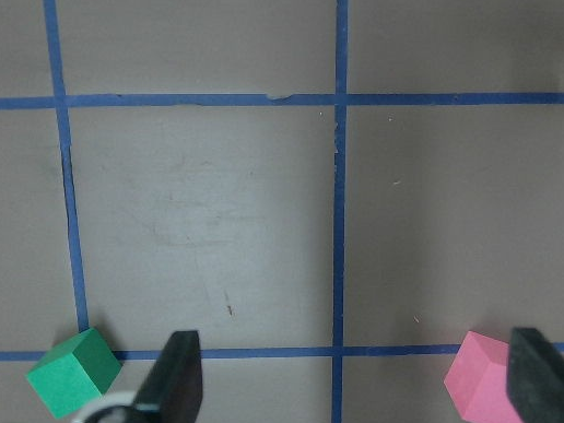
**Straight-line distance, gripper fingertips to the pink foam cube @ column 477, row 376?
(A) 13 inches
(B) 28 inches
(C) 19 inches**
A

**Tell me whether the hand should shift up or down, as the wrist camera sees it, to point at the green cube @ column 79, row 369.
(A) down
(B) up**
A

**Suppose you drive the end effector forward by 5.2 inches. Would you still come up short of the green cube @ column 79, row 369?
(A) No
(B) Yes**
B

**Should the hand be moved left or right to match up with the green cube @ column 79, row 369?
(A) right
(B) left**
B

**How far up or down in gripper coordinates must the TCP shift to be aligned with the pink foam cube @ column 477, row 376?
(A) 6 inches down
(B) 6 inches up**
A

